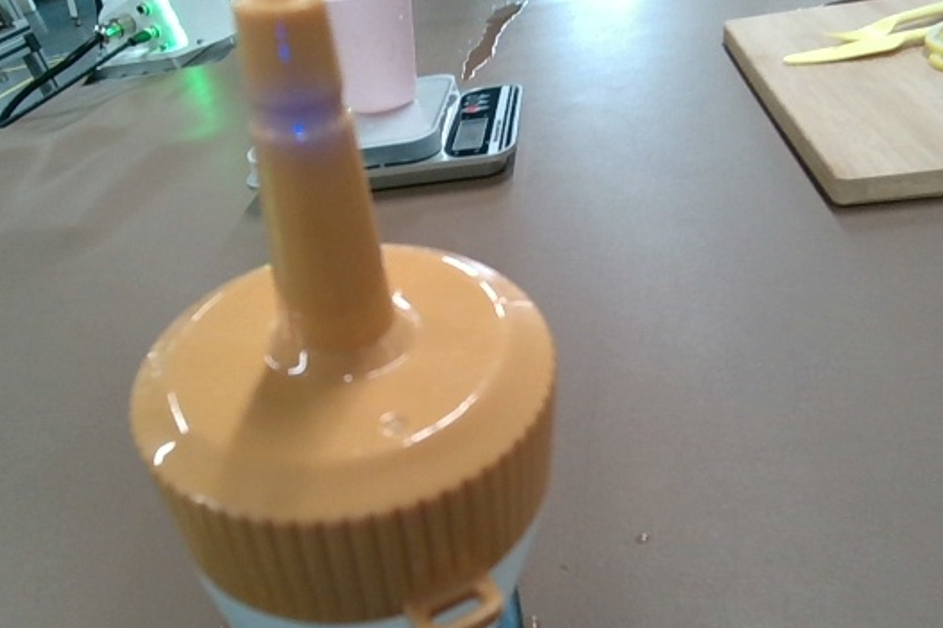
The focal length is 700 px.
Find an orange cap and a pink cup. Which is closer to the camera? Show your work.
Orange cap: pixel (342, 412), depth ≈ 7.5 cm
Pink cup: pixel (371, 9), depth ≈ 47.0 cm
Comparison: 7.5 < 47.0
Answer: orange cap
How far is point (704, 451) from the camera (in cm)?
26.4
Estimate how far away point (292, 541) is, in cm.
6.9
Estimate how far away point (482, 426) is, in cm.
7.5
